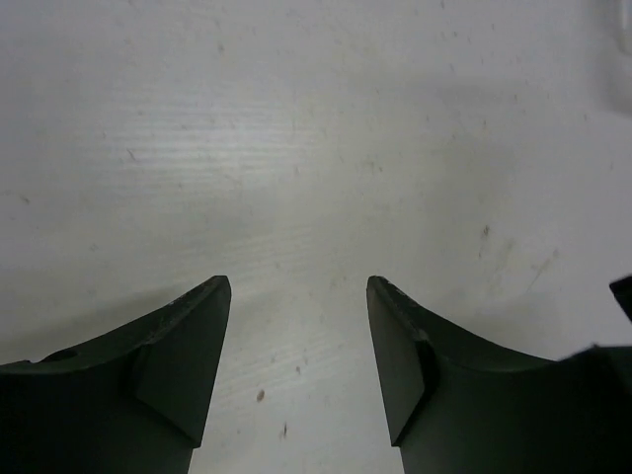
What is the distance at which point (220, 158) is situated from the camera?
18.8 cm

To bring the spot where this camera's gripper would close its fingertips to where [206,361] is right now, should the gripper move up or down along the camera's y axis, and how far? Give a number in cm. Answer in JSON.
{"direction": "down", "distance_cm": 2.1}

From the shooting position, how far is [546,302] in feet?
1.097

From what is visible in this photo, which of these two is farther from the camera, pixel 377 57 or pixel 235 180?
pixel 377 57

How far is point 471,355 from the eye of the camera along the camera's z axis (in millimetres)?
71

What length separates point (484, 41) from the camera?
27.7 centimetres

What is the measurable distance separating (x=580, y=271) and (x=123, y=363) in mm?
408

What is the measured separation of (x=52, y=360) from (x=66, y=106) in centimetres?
12.5

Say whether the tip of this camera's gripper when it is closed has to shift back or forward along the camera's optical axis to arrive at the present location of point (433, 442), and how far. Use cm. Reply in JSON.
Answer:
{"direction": "back", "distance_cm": 7.6}

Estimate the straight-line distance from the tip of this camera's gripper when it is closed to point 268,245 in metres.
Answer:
0.058

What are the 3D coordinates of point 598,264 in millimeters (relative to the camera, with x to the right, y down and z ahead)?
(286, 21, 374)

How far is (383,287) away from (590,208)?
342 mm

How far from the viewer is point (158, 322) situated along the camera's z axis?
9.7 centimetres

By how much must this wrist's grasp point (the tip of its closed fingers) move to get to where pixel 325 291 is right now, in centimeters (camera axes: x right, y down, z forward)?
(1.4, 1.2, 7.2)

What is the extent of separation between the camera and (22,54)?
0.149 m

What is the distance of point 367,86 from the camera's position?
0.749 feet

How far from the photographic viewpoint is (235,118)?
19.1 cm

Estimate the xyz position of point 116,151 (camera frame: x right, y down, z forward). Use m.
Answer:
(-0.084, -0.039, 0.166)

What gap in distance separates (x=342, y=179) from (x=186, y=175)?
88mm

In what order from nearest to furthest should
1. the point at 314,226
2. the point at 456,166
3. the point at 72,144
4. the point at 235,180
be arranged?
the point at 72,144
the point at 235,180
the point at 314,226
the point at 456,166

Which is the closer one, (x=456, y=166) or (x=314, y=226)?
(x=314, y=226)

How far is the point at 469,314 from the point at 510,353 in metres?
0.227

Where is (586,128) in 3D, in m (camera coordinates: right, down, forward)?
(0.255, -0.105, 0.350)

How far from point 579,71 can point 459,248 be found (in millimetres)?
216

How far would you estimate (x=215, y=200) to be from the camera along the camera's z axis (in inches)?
7.41

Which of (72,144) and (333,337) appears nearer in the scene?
(72,144)

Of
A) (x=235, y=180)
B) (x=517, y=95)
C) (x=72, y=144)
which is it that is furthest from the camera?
(x=517, y=95)
